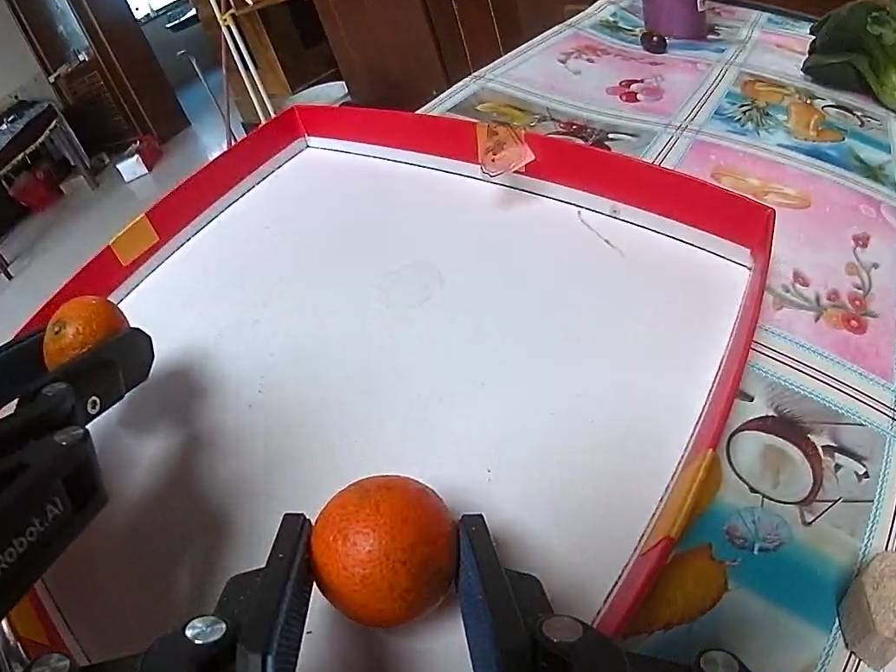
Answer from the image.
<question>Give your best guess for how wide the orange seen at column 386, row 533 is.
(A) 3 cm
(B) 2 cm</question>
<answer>(A) 3 cm</answer>
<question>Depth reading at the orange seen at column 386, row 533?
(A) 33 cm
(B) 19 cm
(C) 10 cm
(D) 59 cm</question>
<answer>(C) 10 cm</answer>
